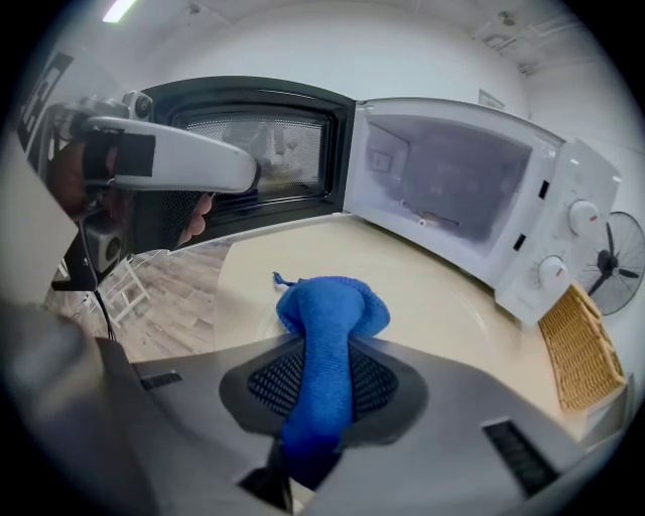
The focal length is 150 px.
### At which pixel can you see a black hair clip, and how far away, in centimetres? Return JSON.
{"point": null, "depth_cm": null}

